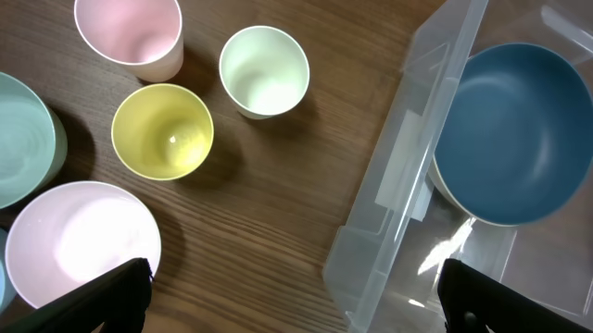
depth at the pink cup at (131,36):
30.4 cm.
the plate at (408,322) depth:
Not in this picture.
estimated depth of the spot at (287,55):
28.2 cm.
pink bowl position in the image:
(79,242)
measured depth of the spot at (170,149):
31.5 cm.
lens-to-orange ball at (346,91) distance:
Orange ball not visible.
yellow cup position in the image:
(162,131)
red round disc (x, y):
Red round disc not found.
